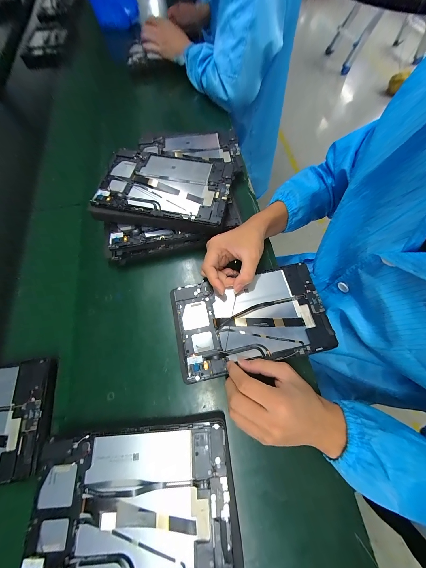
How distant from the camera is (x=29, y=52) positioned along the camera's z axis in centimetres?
62.9

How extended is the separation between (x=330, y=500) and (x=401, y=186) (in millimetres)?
418

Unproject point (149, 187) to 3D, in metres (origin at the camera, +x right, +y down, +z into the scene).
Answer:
(-0.119, -0.181, 0.356)

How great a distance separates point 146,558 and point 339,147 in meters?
0.647

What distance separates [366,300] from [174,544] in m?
0.384

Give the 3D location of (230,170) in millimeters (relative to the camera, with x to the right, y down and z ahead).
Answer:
(33, -217, 364)

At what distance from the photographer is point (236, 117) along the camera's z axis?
0.584m

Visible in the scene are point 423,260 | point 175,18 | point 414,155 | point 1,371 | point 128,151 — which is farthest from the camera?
point 175,18

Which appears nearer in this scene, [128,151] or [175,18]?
[128,151]

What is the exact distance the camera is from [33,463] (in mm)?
250

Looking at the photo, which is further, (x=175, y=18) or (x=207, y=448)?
(x=175, y=18)

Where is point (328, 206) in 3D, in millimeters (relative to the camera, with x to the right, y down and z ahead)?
(242, -162, 399)

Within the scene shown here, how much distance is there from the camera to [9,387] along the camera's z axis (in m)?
0.288

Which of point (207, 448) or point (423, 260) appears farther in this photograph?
point (207, 448)

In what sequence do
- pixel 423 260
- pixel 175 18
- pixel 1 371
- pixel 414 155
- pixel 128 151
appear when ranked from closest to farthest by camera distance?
pixel 423 260, pixel 414 155, pixel 1 371, pixel 128 151, pixel 175 18

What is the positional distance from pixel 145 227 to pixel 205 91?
518 mm

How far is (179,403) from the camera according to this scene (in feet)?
0.957

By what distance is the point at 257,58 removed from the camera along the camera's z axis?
45.6 cm

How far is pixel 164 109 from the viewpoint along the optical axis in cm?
61.0

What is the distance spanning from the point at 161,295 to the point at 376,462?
0.359 metres

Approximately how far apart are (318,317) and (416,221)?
170 mm

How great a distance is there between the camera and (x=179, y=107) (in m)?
0.605

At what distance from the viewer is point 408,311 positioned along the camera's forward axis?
0.698 feet
